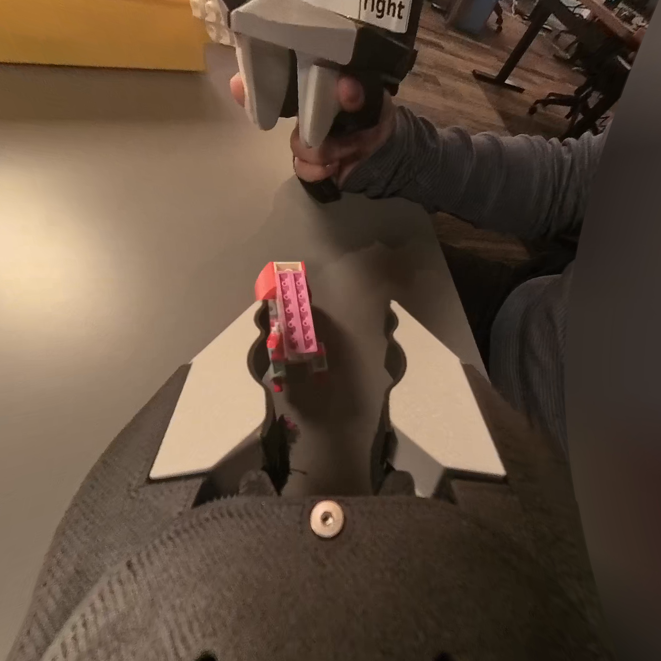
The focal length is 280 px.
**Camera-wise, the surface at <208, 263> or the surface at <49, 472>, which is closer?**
The surface at <49, 472>

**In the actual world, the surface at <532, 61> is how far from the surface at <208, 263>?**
486.8 cm

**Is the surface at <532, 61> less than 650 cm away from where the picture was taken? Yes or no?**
Yes

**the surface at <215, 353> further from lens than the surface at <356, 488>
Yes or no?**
No

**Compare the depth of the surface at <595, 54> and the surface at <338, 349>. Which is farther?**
The surface at <595, 54>

